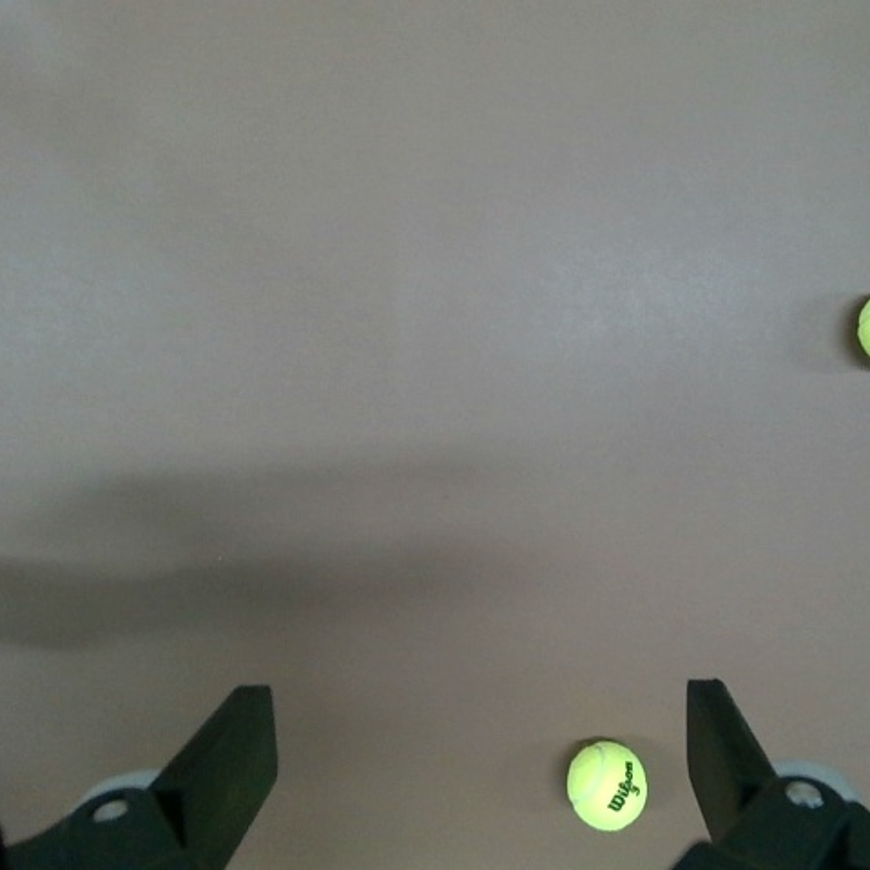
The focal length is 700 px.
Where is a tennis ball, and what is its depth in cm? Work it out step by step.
Pixel: (604, 782)
Edges: (566, 785), (647, 785)
Size in pixels = 647 − 566 = 81 px
True size ≈ 6.8 cm
Distance = focal length × true size ÷ size in pixels = 700 × 6.8 ÷ 81 = 58.8 cm
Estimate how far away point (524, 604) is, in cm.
61.2
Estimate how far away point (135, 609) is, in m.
0.614
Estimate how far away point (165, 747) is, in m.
0.627
